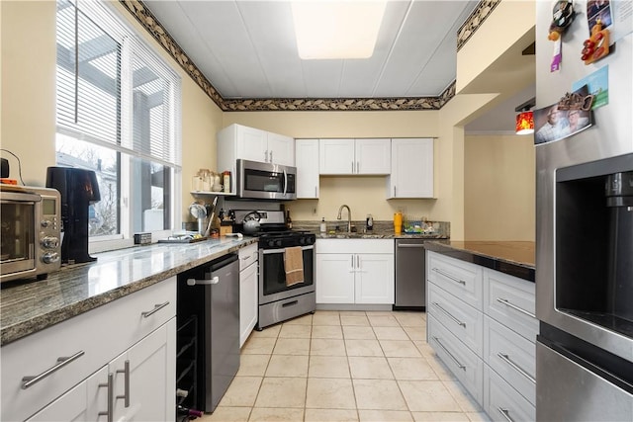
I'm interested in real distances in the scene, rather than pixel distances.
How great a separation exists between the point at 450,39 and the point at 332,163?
180cm

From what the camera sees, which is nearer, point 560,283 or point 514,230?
point 560,283

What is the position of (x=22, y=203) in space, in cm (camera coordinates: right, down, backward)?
(-93, -3, -87)

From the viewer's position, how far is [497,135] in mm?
4574

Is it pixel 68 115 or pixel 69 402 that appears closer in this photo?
pixel 69 402

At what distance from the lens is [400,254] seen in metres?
3.28

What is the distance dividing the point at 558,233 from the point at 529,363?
0.77 m

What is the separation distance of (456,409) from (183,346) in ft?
5.26

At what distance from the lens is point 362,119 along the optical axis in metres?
3.65

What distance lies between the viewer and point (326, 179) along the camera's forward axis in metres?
3.89

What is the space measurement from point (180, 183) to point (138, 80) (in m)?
0.89

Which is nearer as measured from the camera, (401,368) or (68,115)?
(68,115)

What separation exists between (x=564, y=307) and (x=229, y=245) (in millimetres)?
1788

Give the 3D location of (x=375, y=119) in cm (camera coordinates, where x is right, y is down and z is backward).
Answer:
(78, -122, -365)

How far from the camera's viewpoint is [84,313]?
736 millimetres

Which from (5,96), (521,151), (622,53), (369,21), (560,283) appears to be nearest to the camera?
(622,53)

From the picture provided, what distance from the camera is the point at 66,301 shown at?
0.71 m

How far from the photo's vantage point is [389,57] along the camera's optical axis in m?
2.65

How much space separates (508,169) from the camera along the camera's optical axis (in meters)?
4.59

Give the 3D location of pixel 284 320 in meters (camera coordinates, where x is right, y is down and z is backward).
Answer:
(-0.34, 1.17, -2.95)

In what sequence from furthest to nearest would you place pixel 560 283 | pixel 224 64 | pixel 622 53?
1. pixel 224 64
2. pixel 560 283
3. pixel 622 53

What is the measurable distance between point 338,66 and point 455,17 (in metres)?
1.10

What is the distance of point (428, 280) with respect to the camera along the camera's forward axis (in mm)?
2229
